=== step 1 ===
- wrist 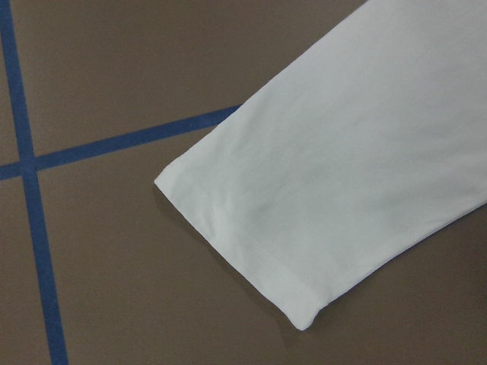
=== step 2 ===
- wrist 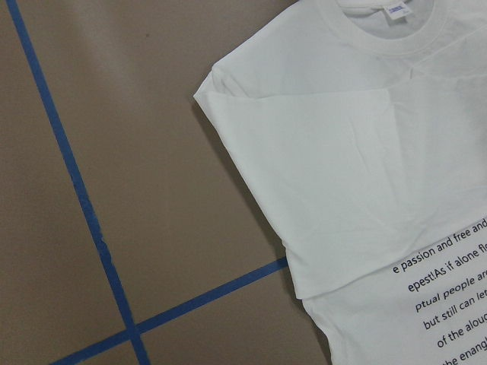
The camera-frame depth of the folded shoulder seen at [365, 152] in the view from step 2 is 15.5 inches.
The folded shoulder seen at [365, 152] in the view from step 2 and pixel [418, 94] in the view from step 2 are 4.1 inches apart.
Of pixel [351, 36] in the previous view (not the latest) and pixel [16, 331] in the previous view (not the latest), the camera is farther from pixel [351, 36] in the previous view (not the latest).
